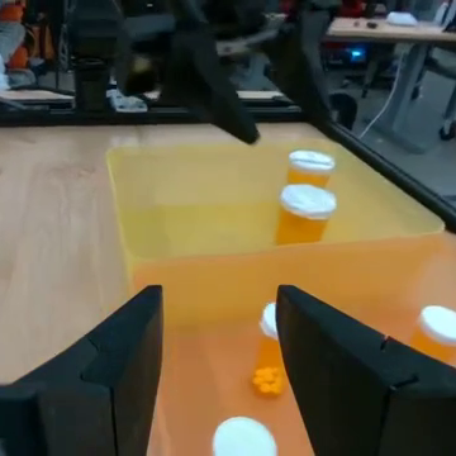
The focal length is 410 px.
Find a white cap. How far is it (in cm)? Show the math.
Location: (243, 437)
Endpoints: (214, 436), (271, 436)
Size in the image = 271 - 214 = 57 px
Actual size ≈ 2.4 cm
Depth = focal length · actual size / size in the image = 410 · 2.4 / 57 = 17.3 cm
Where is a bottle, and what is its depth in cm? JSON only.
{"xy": [269, 379], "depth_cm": 25.6}
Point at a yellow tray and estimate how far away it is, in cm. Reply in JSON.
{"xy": [195, 191], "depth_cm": 44.6}
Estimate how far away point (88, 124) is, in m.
0.629
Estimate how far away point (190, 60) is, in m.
0.261
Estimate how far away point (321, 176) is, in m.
0.397
